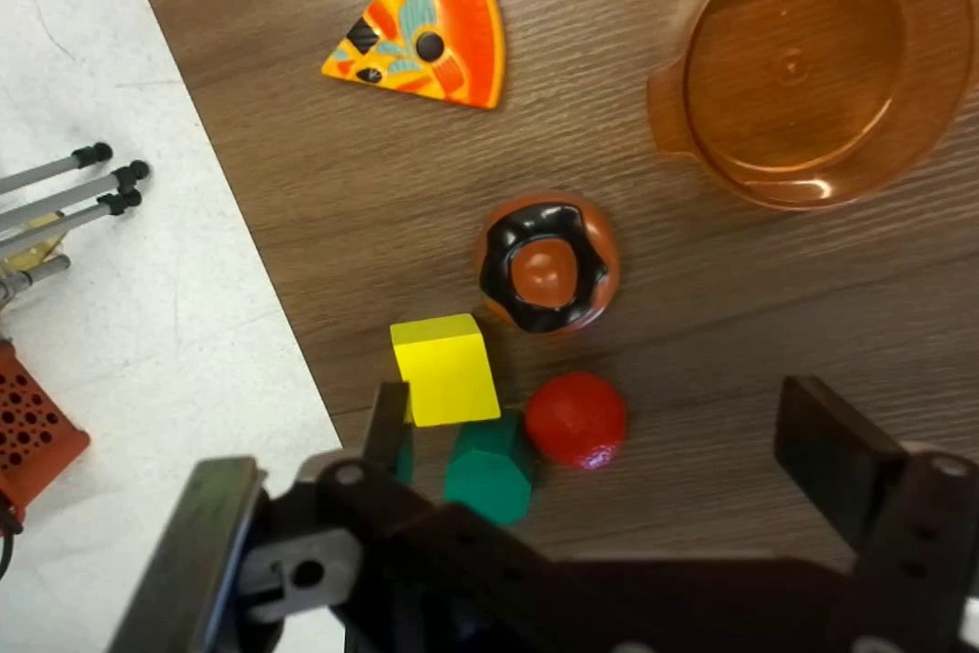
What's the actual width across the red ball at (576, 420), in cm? I'd say 4.3 centimetres.
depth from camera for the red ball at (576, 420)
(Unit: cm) Somewhere near 27.4 centimetres.
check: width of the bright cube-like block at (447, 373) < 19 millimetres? no
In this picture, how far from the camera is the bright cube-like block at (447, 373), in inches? Somewhere near 11.2 inches.
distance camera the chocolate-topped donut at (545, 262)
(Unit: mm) I'd say 261 millimetres.
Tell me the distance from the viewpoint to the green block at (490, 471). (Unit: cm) 28.4 centimetres, roughly.
